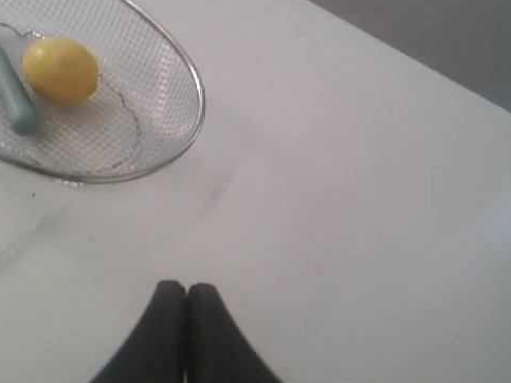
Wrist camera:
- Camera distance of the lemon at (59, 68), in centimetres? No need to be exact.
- That's 44 centimetres.
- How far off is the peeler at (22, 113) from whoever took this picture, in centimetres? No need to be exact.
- 43 centimetres.
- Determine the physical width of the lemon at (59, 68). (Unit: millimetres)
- I'd say 65 millimetres.
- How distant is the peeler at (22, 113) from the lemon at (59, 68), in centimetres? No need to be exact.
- It comes to 5 centimetres.
